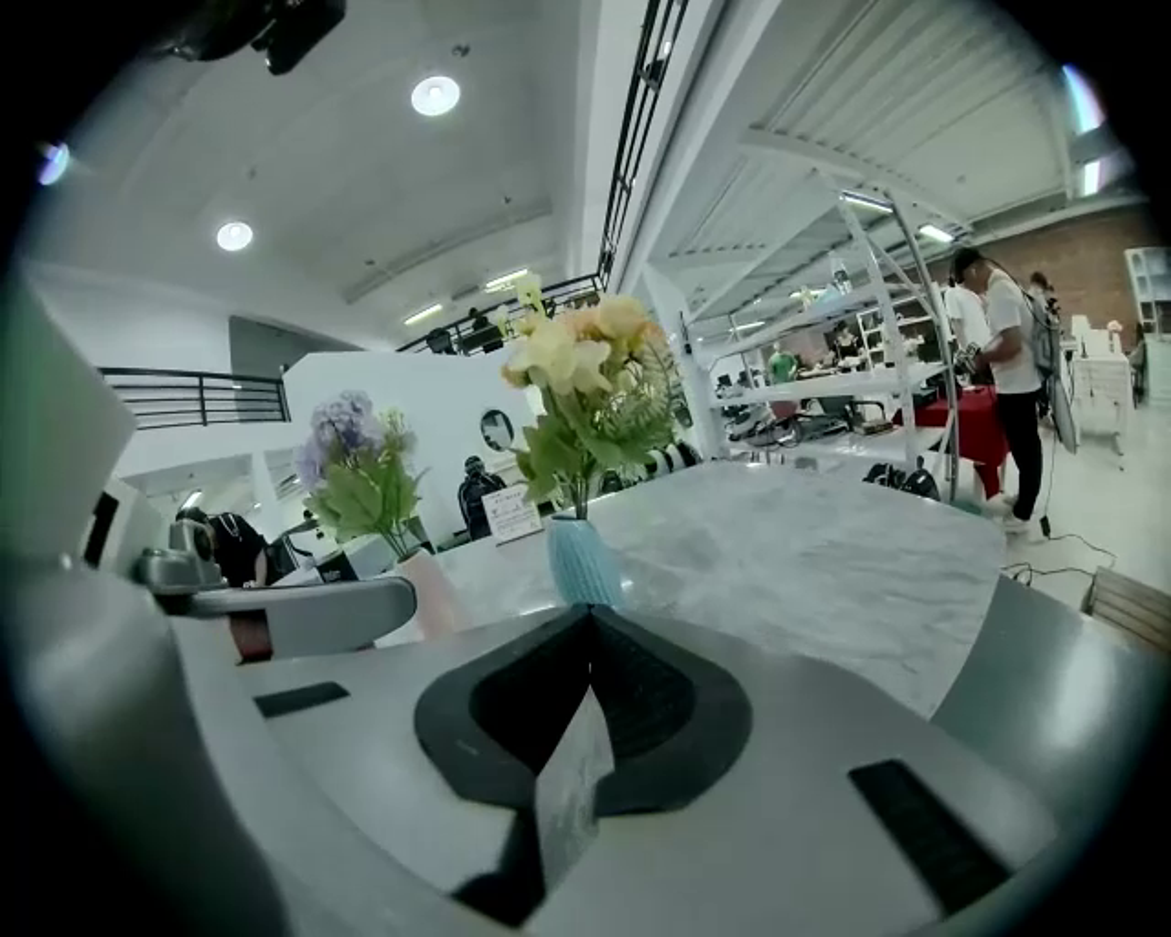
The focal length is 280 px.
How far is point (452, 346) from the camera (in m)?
4.935
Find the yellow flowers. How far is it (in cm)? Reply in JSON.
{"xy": [579, 365], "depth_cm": 16.2}
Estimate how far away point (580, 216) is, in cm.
431.1
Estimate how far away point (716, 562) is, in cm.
29.4
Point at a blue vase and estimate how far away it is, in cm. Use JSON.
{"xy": [588, 559], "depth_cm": 22.3}
